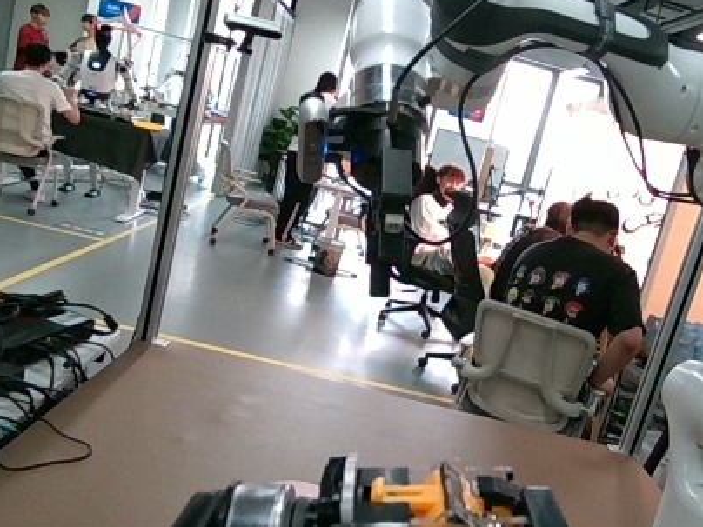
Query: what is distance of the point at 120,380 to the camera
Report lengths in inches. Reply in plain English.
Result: The camera is separated from the point at 120,380 by 53.6 in.
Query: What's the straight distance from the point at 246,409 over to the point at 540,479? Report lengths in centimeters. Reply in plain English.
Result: The point at 540,479 lies at a distance from the point at 246,409 of about 60.6 cm.
